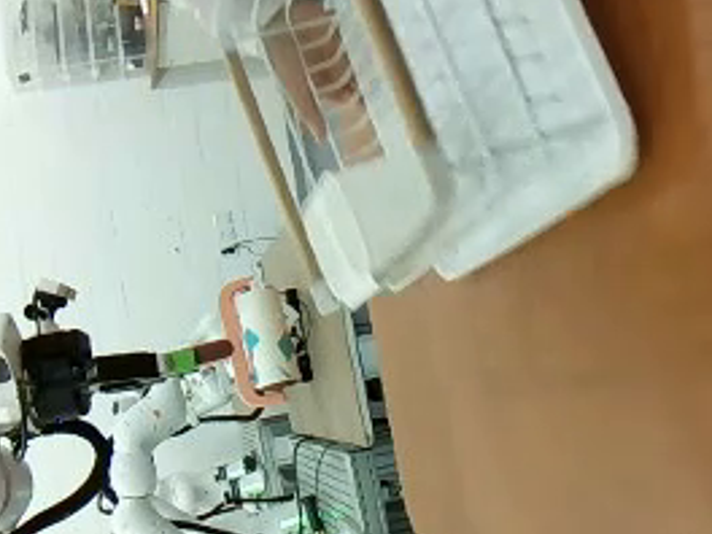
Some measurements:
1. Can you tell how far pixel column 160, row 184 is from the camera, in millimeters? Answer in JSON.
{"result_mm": 5172}
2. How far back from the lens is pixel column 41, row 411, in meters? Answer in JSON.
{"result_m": 0.989}
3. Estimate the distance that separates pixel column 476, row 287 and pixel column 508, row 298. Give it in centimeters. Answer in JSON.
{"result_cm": 8.8}
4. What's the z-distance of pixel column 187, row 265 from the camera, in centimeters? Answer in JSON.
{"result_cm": 513.1}
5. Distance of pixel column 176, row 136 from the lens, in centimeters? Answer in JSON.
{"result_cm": 524.6}
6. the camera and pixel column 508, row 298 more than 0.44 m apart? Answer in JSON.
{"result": true}
